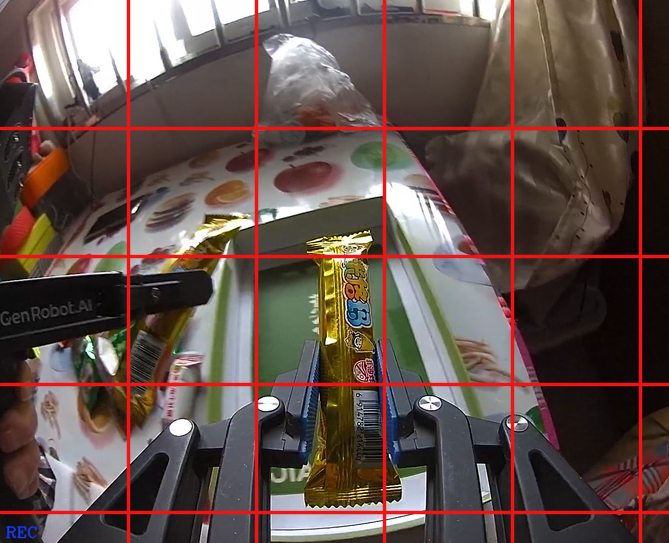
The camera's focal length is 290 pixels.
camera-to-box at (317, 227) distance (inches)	10.4
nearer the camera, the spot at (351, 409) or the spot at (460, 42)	spot at (351, 409)
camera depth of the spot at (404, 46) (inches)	17.6
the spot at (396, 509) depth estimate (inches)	4.6
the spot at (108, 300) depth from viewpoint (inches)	2.7
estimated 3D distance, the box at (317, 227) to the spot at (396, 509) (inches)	9.1
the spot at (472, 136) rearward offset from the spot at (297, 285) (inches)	9.8
